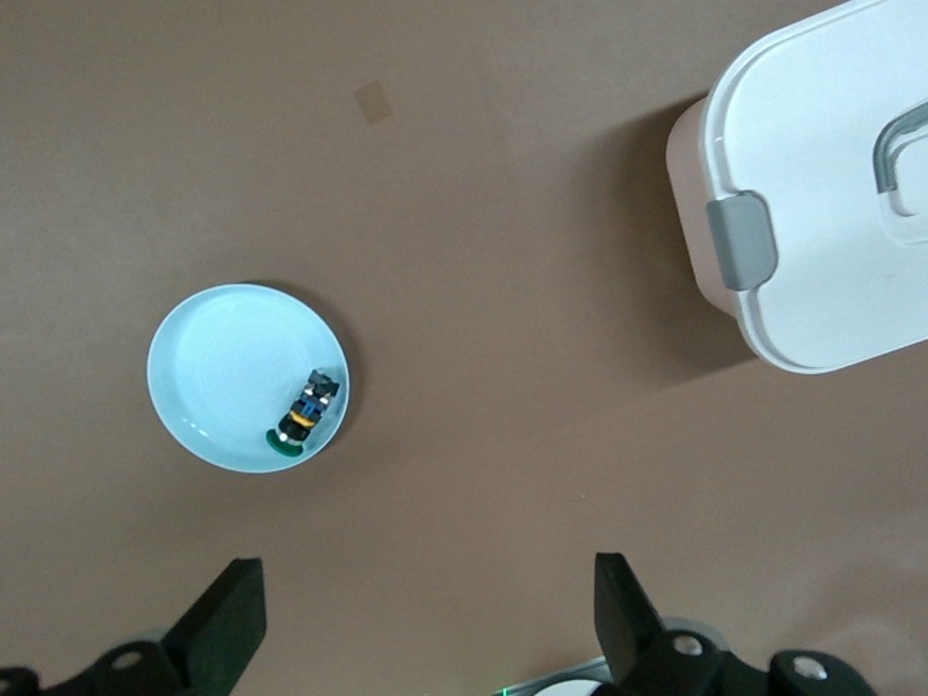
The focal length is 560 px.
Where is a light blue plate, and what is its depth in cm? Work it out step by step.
Position in the image: (237, 348)
Edge pixels: (148, 378), (348, 378)
Size in the image = 348 - 148 = 200 px
Physical size: about 18.5 cm
Distance from the camera = focal length * physical size / size in the image = 560 * 18.5 / 200 = 51.8 cm
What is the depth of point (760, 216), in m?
0.373
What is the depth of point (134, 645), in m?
0.106
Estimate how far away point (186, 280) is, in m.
0.513
